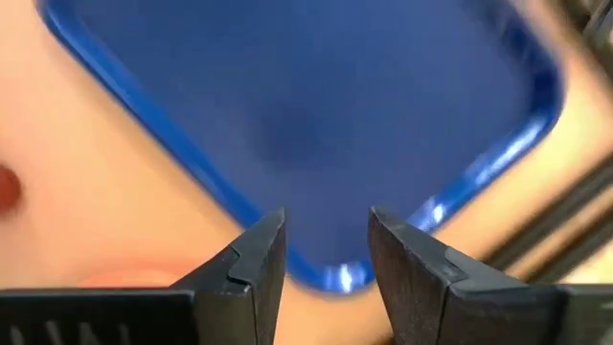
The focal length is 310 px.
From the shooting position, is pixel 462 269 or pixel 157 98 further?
pixel 157 98

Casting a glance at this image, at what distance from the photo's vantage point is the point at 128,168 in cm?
35.4

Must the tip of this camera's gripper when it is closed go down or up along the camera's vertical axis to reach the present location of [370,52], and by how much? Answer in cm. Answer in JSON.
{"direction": "up", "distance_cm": 14.6}

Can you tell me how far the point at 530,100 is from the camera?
34.1 cm

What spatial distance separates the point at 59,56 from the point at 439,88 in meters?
0.411

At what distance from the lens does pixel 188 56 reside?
32.7 centimetres

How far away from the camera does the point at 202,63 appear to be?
32.9cm

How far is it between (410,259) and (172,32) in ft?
1.117

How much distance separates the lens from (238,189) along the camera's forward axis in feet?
1.141

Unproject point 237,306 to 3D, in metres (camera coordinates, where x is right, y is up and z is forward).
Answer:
(-0.010, -0.020, 0.048)

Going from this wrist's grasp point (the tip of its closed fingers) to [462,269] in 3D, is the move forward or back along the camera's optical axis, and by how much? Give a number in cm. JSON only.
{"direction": "back", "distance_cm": 4.3}

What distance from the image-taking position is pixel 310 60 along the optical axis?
0.332 m

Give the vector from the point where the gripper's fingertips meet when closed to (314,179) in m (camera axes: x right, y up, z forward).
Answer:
(0.000, 0.011, 0.240)

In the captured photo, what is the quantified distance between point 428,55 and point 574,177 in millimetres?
220

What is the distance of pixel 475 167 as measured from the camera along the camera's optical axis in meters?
0.350

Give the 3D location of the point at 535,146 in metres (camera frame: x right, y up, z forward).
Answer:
(0.257, 0.030, 0.345)

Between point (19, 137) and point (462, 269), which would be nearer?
point (462, 269)

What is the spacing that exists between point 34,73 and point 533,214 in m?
0.581

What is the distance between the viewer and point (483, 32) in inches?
13.10

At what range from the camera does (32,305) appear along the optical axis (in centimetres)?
3.4

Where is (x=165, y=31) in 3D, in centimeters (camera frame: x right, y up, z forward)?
(-14.6, 14.7, 32.3)

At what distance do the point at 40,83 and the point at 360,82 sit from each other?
34.7 centimetres

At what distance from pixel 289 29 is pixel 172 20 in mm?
121

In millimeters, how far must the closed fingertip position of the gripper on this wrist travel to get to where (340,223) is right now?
254
